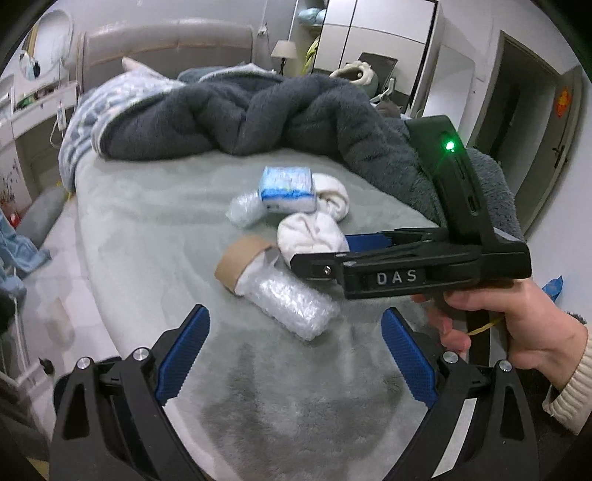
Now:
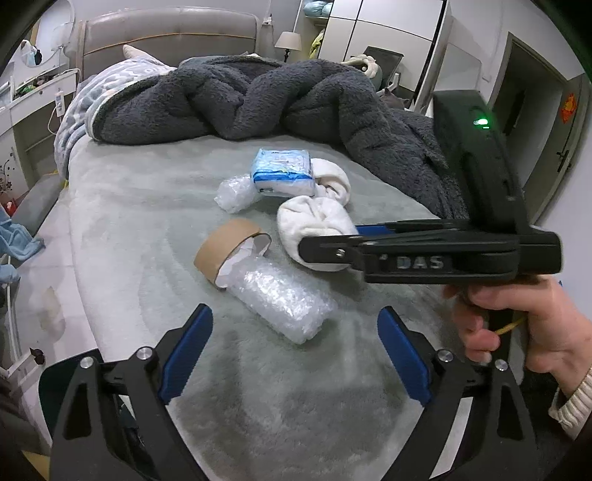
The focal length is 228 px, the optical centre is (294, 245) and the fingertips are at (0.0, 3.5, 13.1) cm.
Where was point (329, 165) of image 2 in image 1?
[329, 181]
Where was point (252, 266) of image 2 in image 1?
[265, 275]
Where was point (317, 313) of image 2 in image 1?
[323, 313]
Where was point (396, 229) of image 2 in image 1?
[392, 237]
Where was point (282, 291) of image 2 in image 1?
[293, 295]
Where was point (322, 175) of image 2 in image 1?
[322, 190]
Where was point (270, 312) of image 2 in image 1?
[283, 314]
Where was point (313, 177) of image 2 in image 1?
[314, 193]
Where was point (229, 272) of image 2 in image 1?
[246, 281]
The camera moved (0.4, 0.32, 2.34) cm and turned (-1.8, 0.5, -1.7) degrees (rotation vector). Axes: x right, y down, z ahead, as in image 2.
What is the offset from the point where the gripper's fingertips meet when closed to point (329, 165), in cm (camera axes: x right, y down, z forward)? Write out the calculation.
In image 1: (329, 181)
Lens distortion: small
Corrected for the turn = (329, 181) rotated by (1.8, -0.5, 1.7) degrees = (329, 174)
Disparity in y = 174 − 165 = 9 px, too small to triangulate
Depth by eye ≈ 24.1 cm
Right of the camera ≈ 4.0 cm
Down from the camera ≈ -8.8 cm
Offset = (right, down, depth) − fingertips = (4.0, -8.8, 24.1) − (0.0, 3.5, 13.1) = (4.0, -12.3, 11.0) cm
Between the fingers? no
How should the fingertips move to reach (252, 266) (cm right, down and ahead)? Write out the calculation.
In image 1: (265, 275)
Lens distortion: too large to triangulate
Depth by eye ≈ 14.2 cm
Right of the camera = (x − centre x) × depth ÷ focal length = (252 − 294) × 14.2 ÷ 228 = -2.6 cm
Down from the camera = (y − centre y) × depth ÷ focal length = (266 − 245) × 14.2 ÷ 228 = 1.3 cm
Offset = (right, down, depth) − fingertips = (-2.6, 1.3, 14.2) − (0.0, 3.5, 13.1) = (-2.6, -2.2, 1.1) cm
Between the fingers? no
